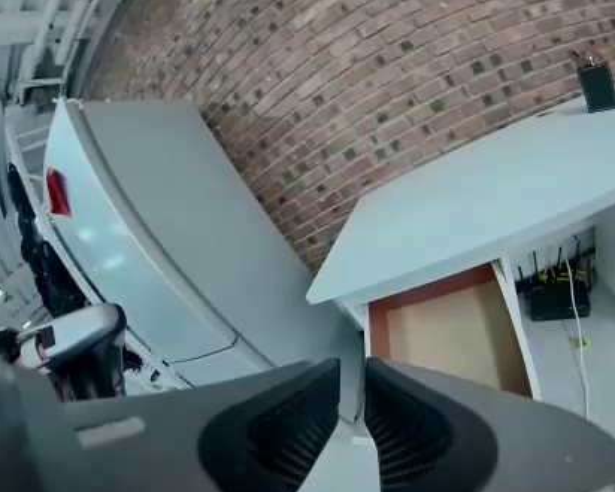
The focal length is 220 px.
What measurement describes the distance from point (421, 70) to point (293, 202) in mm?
727

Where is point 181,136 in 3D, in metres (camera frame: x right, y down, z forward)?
(-0.476, -0.397, 0.758)

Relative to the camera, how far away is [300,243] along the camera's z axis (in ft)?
3.633

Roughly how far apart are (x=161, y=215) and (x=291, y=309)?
54.4 centimetres

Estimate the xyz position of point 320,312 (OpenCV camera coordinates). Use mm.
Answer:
(52, 302, 998)

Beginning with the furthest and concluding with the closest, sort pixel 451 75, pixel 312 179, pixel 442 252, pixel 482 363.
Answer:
pixel 312 179, pixel 451 75, pixel 482 363, pixel 442 252

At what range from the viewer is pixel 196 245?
2.134ft

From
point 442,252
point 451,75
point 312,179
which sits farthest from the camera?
point 312,179

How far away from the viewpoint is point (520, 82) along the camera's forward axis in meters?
0.452

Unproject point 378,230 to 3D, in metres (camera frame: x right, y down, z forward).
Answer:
(0.162, -0.037, 0.496)

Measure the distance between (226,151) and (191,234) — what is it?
534mm

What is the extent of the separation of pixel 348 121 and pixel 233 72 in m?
0.540

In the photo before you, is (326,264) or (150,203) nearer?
(326,264)

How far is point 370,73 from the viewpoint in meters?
0.650

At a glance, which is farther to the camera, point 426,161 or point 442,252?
point 426,161

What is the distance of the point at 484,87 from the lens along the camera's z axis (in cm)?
51.9

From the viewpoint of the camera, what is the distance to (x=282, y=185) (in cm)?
98.9

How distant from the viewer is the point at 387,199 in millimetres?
656

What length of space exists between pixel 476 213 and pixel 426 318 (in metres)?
0.280

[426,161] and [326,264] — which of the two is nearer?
[326,264]

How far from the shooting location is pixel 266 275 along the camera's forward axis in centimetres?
83.6

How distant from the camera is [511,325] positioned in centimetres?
30.4

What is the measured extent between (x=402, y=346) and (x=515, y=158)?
20.16 inches
